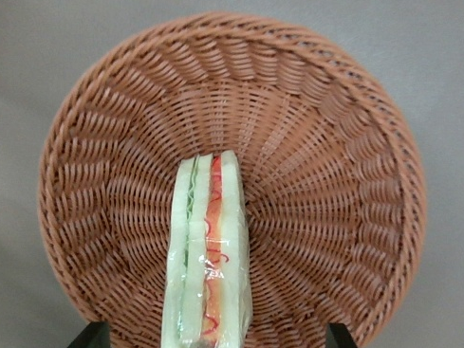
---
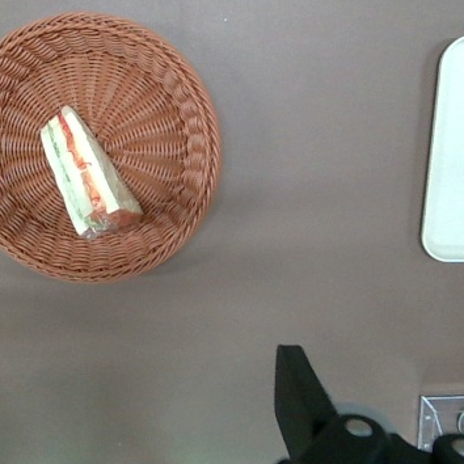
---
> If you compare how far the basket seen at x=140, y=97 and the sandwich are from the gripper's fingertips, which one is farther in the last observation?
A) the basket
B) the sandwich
A) the basket
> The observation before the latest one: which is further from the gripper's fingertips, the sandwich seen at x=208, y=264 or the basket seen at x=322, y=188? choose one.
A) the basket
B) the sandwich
A) the basket
